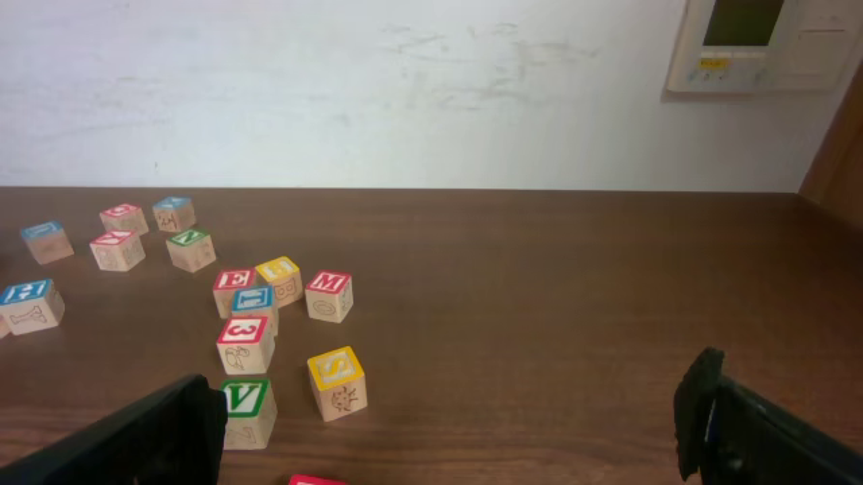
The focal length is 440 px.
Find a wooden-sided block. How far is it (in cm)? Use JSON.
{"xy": [252, 411], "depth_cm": 25.9}
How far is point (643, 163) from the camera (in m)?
0.62
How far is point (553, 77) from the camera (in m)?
0.56
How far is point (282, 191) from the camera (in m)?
0.61
